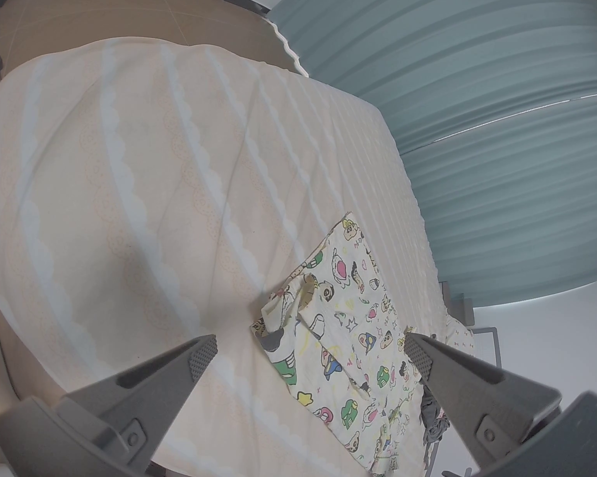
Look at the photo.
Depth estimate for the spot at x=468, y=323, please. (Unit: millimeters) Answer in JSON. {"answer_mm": 1374}
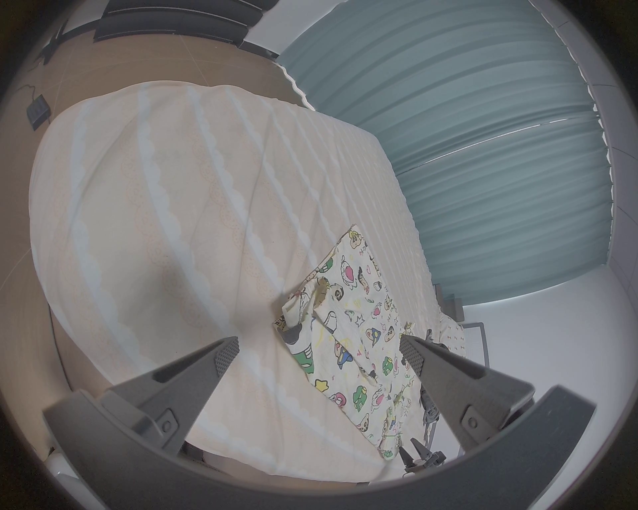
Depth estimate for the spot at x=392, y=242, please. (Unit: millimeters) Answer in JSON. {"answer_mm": 606}
